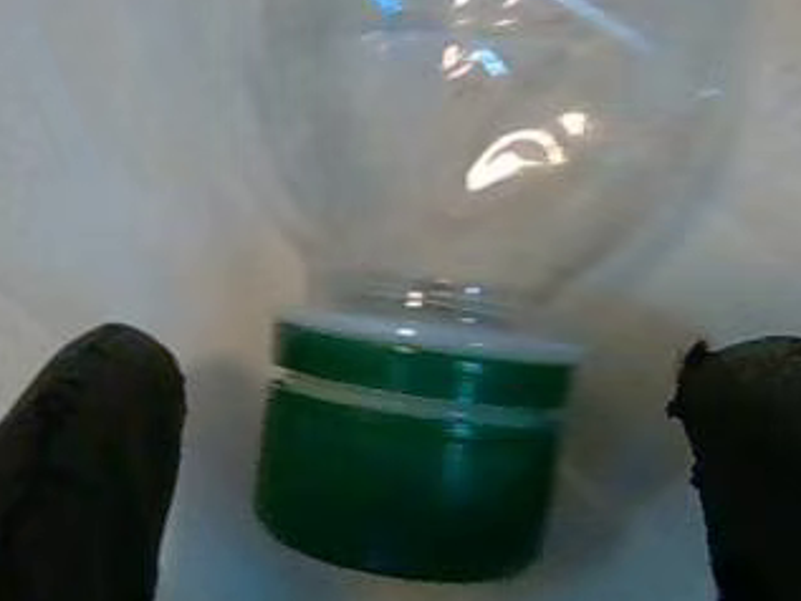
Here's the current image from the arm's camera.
[request] To pick up the green cap at pixel (413, 445), how wide is it across in cm? A rough figure will do. Just the number.
[reply] 3
[request] For this image, determine the depth of the green cap at pixel (413, 445). In cm, please. A rough figure will do. Just the number.
[reply] 9
